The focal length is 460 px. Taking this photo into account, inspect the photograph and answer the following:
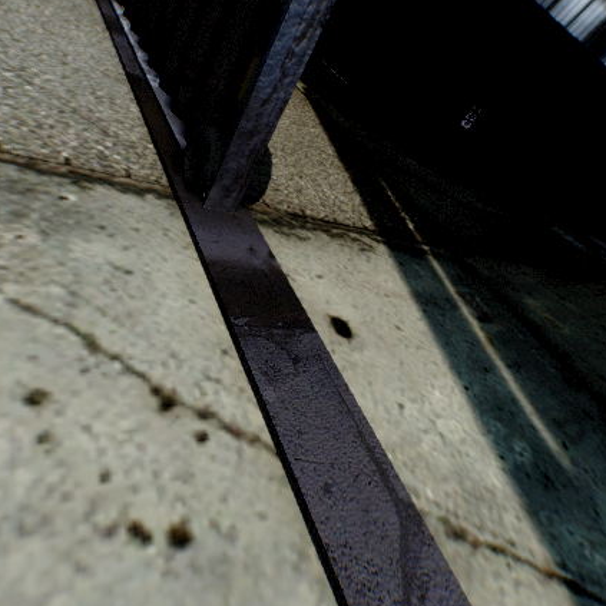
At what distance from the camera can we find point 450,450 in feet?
7.41

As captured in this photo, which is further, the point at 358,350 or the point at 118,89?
the point at 118,89

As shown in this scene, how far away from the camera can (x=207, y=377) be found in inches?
74.0

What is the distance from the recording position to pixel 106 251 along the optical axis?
2.15m

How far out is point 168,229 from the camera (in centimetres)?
250

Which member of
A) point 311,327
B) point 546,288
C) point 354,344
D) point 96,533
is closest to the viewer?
point 96,533

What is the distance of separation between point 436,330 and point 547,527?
1.29 m

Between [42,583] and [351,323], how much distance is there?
1.84 m

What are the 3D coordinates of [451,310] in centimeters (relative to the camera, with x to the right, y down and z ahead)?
(113, 4, 347)

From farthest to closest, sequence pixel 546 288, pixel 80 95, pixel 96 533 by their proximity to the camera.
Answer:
pixel 546 288 > pixel 80 95 > pixel 96 533

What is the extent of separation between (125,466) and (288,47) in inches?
79.2

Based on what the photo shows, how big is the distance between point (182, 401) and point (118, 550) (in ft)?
1.76

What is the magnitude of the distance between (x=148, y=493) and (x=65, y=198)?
1.56 meters

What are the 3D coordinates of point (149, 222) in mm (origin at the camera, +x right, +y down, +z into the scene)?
(-825, -442, 2469)

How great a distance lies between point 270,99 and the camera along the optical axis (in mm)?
2404

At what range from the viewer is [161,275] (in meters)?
2.20

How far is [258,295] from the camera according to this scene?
2358mm

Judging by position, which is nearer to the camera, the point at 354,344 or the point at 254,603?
the point at 254,603

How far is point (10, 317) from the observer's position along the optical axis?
166 centimetres

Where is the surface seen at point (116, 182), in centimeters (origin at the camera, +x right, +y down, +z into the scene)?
(-106, -70, 260)

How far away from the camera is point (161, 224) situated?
2509 millimetres

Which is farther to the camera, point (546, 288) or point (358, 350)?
point (546, 288)

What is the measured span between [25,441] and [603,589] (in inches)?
93.4
